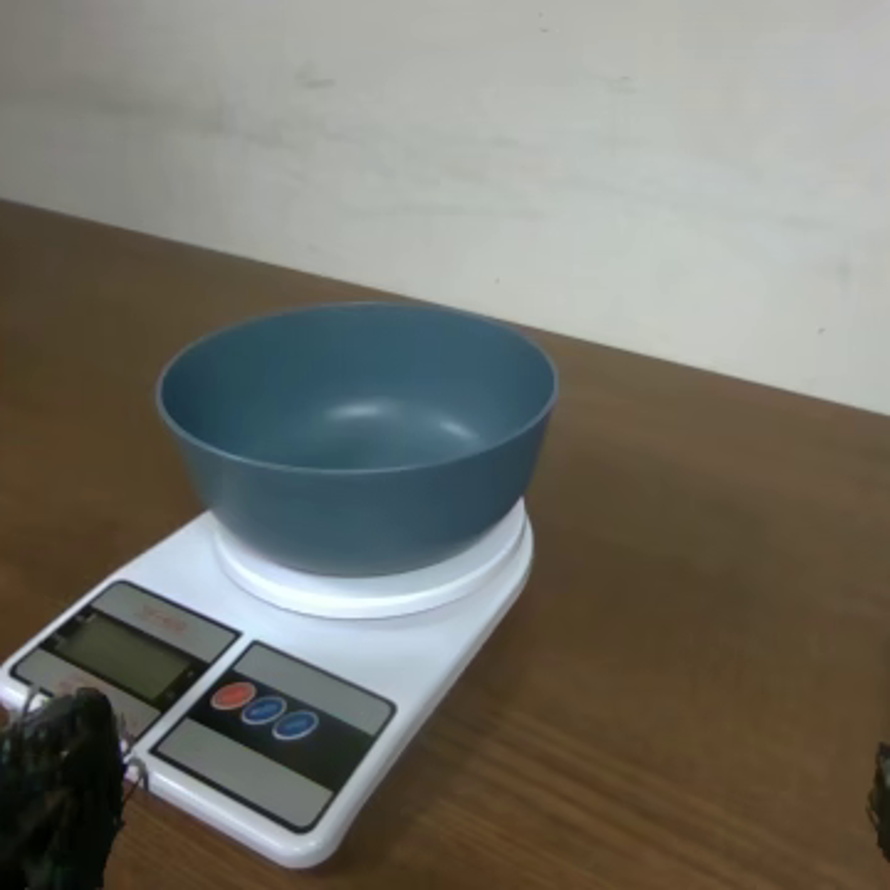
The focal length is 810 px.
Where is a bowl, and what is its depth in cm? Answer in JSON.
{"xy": [357, 411], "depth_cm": 42.4}
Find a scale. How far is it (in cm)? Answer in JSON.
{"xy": [275, 671], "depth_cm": 30.4}
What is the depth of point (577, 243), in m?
0.640
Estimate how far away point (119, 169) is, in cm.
82.6
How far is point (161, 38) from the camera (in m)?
0.731
